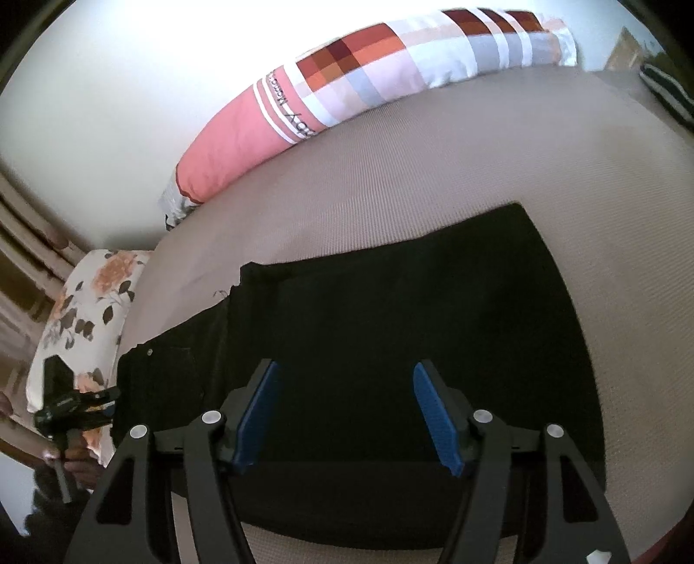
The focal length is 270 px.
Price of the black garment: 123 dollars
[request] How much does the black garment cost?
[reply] The black garment costs 123 dollars.
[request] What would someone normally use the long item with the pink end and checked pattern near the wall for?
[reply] Resting their head, like a pillow
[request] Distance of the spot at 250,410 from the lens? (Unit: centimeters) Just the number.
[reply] 8.0
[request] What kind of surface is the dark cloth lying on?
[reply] A beige, bed-like padded surface
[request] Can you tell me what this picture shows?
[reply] A two-fingered gripper with blue pads is held over black fabric spread on a beige surface, with a long patterned pillow at the back and another gripper held by a hand at the left.
